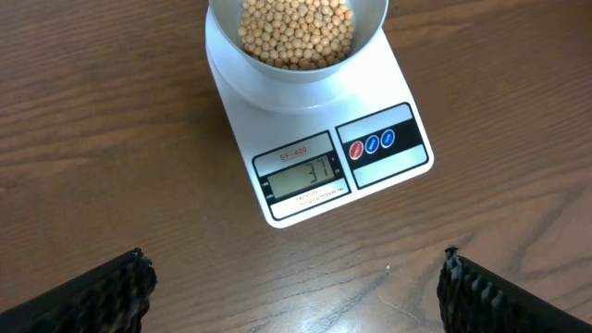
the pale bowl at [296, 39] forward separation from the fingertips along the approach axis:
17.3 centimeters
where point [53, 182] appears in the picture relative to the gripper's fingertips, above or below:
Above
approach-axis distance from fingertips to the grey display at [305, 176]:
14.9 centimeters
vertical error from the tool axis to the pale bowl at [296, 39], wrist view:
Up by 6.0 centimeters
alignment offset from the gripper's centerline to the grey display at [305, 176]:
Right by 0.6 centimeters, down by 4.3 centimeters
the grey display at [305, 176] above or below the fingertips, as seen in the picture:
Above
